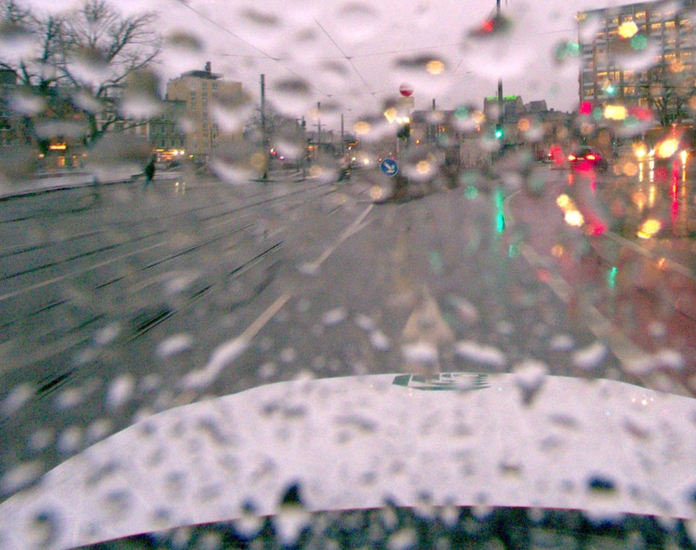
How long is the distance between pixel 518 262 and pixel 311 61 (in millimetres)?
16084

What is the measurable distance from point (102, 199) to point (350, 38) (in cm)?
2861

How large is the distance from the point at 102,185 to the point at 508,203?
34.4 metres

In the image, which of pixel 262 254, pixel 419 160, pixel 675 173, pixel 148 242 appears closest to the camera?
pixel 262 254

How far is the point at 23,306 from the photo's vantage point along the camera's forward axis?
7.20 meters

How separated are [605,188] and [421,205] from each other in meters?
29.0

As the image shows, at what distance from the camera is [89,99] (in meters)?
66.3

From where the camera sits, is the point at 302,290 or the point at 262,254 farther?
the point at 262,254

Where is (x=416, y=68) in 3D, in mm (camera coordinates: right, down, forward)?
(2713, -7961, 21887)

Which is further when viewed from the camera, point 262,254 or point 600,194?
point 600,194

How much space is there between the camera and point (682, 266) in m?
7.64

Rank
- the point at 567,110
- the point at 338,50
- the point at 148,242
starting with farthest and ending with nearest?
the point at 567,110 > the point at 338,50 > the point at 148,242

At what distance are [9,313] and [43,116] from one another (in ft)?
201

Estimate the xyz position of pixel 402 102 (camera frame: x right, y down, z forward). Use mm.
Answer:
(2185, -6709, 22338)

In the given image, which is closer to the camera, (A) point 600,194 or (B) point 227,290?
(B) point 227,290

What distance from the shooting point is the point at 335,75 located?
72.6ft

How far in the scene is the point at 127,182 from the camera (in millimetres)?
46624

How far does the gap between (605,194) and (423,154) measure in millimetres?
28933

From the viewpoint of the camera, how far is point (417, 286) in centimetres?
1888

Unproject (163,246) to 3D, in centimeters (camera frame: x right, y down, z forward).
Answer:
(-323, -58, 1120)

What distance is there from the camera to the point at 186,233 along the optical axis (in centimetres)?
1328

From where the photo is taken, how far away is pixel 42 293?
7665 millimetres

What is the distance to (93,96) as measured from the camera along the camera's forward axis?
6663cm
